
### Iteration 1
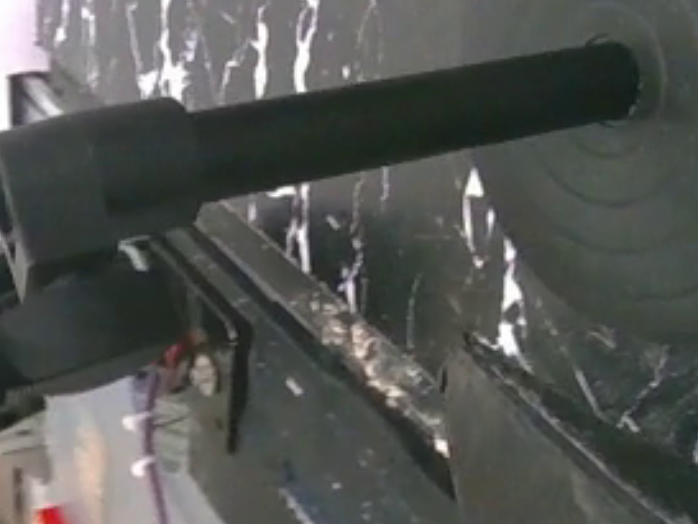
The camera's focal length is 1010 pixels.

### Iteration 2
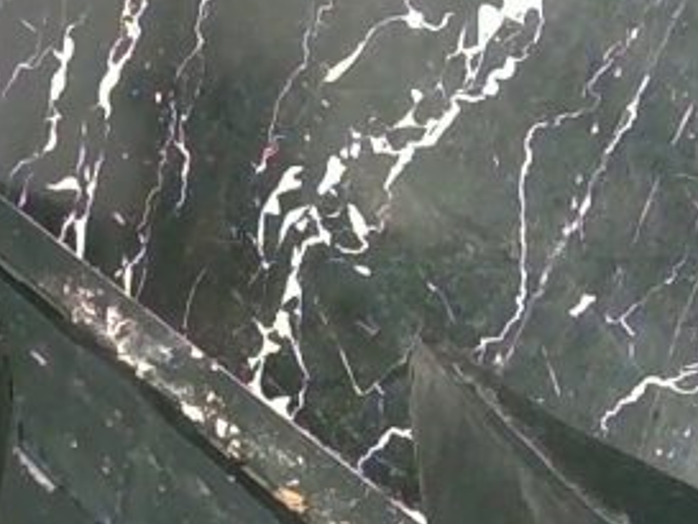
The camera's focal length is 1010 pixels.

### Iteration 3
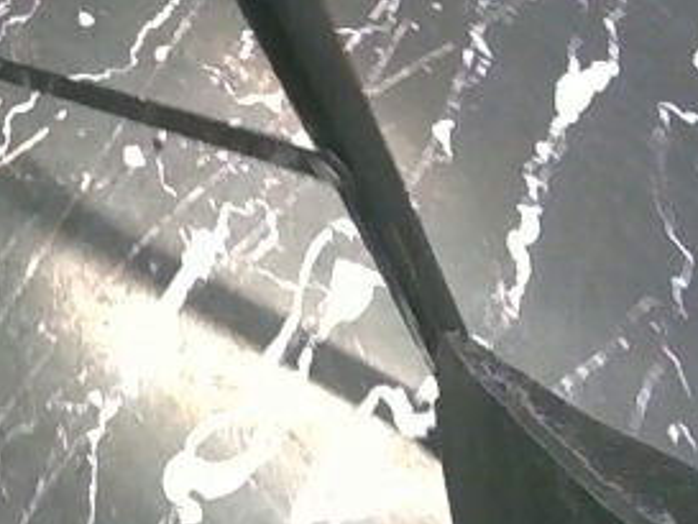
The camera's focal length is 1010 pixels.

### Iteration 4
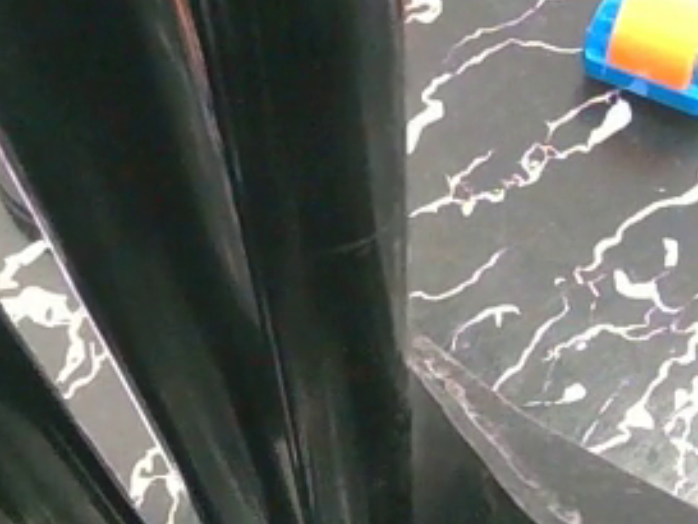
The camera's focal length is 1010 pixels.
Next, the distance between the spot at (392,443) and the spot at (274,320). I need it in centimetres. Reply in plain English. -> The spot at (274,320) lies at a distance from the spot at (392,443) of about 2.6 centimetres.
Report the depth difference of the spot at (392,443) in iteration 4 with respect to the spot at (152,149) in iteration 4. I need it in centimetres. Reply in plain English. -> Seen from the camera, the spot at (392,443) in iteration 4 lies further off than the spot at (152,149) in iteration 4 by about 3.6 centimetres.
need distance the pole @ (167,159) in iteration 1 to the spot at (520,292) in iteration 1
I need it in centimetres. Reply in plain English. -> The Euclidean distance from the pole @ (167,159) in iteration 1 to the spot at (520,292) in iteration 1 measures 14.6 centimetres.
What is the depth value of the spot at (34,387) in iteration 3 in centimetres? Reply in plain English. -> The z-distance from the camera to the spot at (34,387) in iteration 3 is 29.1 centimetres.
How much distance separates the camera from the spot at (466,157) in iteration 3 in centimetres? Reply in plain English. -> The camera is separated from the spot at (466,157) in iteration 3 by 34.0 centimetres.
